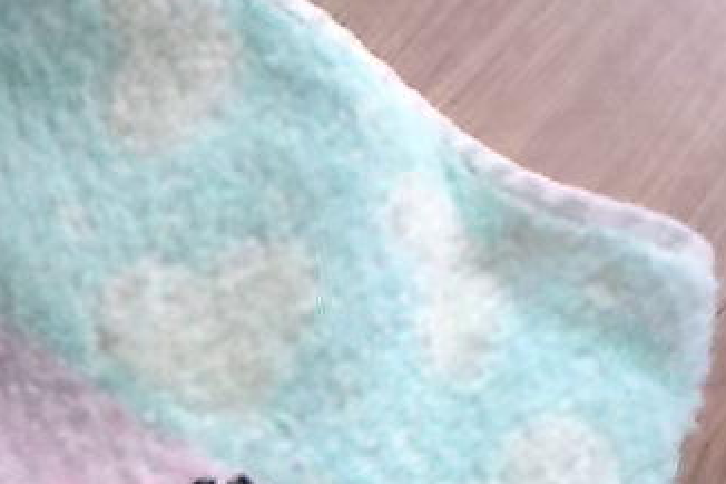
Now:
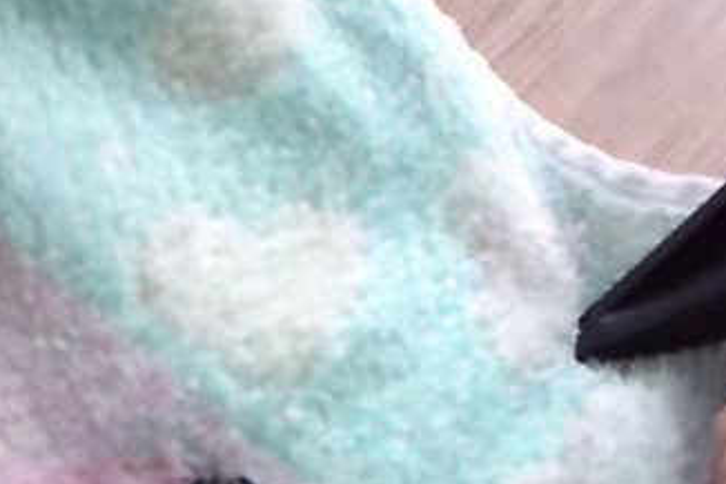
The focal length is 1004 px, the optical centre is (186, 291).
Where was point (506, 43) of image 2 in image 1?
[452, 92]
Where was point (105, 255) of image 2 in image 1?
[67, 310]
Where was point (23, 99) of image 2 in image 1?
out of view
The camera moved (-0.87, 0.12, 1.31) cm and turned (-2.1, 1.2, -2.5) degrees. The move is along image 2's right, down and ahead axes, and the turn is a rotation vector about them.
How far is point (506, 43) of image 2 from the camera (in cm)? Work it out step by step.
Same point in image 1: (452, 92)
Lens distortion: small
Without the rotation = (452, 92) rotated by (2.1, -1.2, 2.5) degrees = (441, 66)
Shift in x = 441 - 506 = -65 px
Pixels from centre = 441 - 186 = 255 px
Depth = (focal length · move right - pixels from centre · move ahead) / shift = (1004 · (-0.87) - 255 · 1.31) / (-65) = (-873.48 - 334.05) / (-65) = -1207.53 / (-65) = 18.6 cm
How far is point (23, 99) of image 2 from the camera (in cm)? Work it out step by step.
Same point in image 1: out of view, so can't triangulate
Depth ≈ 13.9 cm
